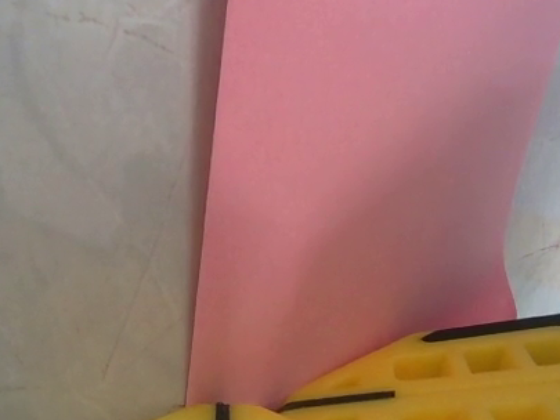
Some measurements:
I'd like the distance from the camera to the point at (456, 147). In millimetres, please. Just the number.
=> 116
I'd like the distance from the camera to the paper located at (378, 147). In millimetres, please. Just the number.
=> 99
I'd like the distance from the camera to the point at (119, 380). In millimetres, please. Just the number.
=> 76
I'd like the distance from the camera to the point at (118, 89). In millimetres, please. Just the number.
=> 64
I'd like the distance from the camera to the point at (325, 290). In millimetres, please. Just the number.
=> 100
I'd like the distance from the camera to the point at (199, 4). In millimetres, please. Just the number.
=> 69
